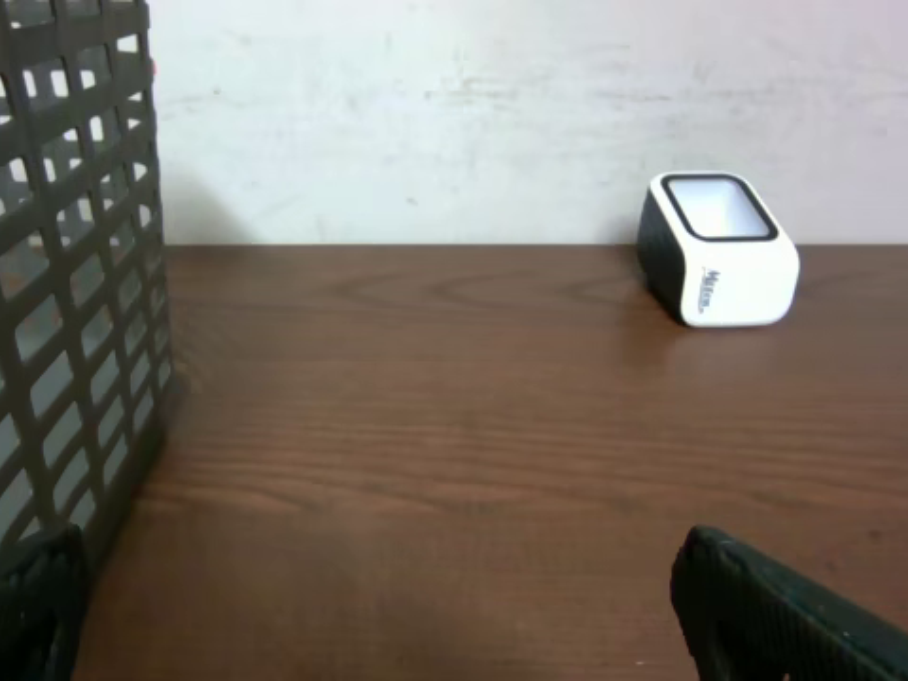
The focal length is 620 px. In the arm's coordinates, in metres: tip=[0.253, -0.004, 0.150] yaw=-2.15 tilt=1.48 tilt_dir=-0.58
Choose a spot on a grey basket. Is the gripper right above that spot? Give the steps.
Grey basket: at (4, 309)
Going straight down, the gripper lands: below the picture
Gap right in the picture ~ -0.113 m
Gap up in the picture ~ 0.102 m
Picture right, in the arm's axes = (cos(yaw), sin(yaw)) = (cos(-2.15), sin(-2.15)) = (-0.547, -0.837)
Picture up, in the arm's axes = (-sin(yaw), cos(yaw)) = (0.837, -0.547)
Move = gap right * picture right + gap up * picture up = -0.113 * (-0.547, -0.837) + 0.102 * (0.837, -0.547) = (0.147, 0.039) m
New position = tip + move = (0.253, -0.004) + (0.147, 0.039) = (0.400, 0.035) m
Distance to move = sqrt(0.147**2 + 0.039**2) = 0.152 m
Lined up (within 0.02 m)? 0.152 >= 0.02, so no
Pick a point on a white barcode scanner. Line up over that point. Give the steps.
White barcode scanner: at (719, 261)
Going straight down, the gripper lands: below the picture
Gap right in the picture ~ 0.249 m
Gap up in the picture ~ 0.346 m
Picture right, in the arm's axes = (cos(yaw), sin(yaw)) = (cos(-2.15), sin(-2.15)) = (-0.547, -0.837)
Picture up, in the arm's axes = (-sin(yaw), cos(yaw)) = (0.837, -0.547)
Move = gap right * picture right + gap up * picture up = 0.249 * (-0.547, -0.837) + 0.346 * (0.837, -0.547) = (0.153, -0.398) m
New position = tip + move = (0.253, -0.004) + (0.153, -0.398) = (0.406, -0.402) m
Distance to move = sqrt(0.153**2 + (-0.398)**2) = 0.426 m
Lined up before moving (within 0.02 m)? 0.426 >= 0.02, so no
